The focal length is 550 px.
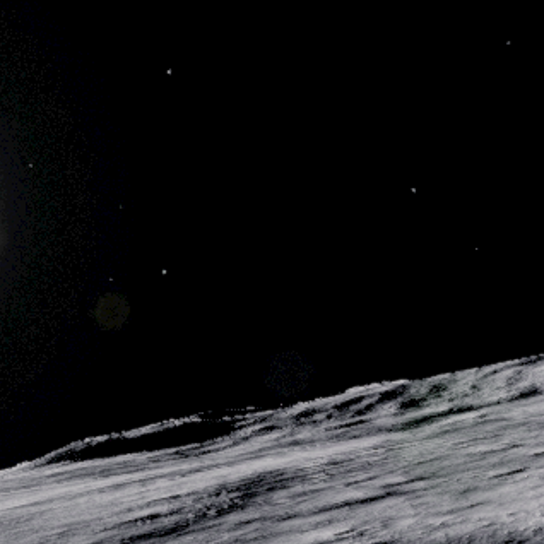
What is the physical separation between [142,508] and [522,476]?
482 inches

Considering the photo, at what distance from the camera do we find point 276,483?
1913cm

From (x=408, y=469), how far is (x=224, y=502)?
230 inches

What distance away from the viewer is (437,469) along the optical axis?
16229 millimetres

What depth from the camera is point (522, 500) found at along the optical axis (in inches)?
429

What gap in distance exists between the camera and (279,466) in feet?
84.1

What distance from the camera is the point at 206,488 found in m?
21.1

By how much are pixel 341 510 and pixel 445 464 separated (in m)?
5.40

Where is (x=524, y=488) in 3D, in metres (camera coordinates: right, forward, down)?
(5.15, 11.85, 4.66)

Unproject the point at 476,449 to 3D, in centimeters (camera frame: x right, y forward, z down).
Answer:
(674, 1913, 623)

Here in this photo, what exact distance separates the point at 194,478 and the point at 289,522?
16.1m

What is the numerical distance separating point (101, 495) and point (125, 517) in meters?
10.4

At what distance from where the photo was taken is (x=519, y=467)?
1427 cm

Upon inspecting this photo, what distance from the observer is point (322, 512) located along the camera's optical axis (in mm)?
12979

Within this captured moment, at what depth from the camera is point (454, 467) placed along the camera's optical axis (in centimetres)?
1599

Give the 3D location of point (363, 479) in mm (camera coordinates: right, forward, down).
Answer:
(2715, 16715, 6562)

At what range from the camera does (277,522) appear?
41.6 ft
